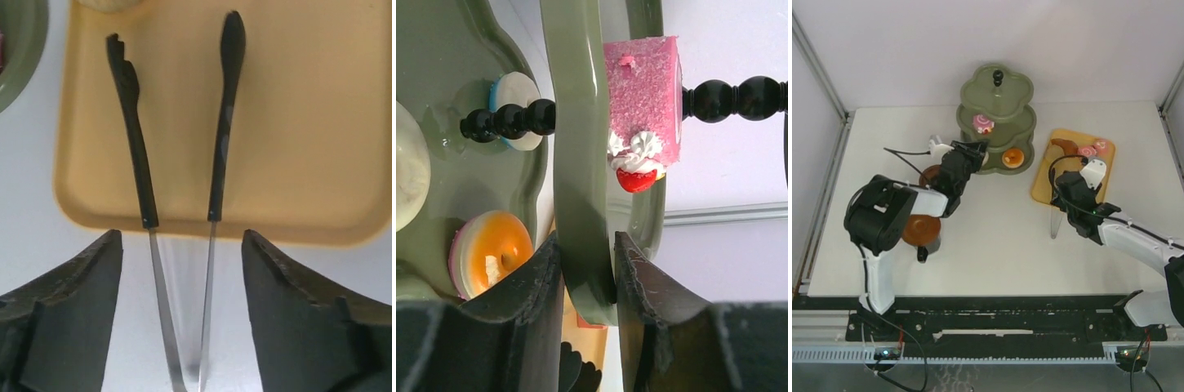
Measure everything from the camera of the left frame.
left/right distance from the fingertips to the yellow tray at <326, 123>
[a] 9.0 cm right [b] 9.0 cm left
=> a
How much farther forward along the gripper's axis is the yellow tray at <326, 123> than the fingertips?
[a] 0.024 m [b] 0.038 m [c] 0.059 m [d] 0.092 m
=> d
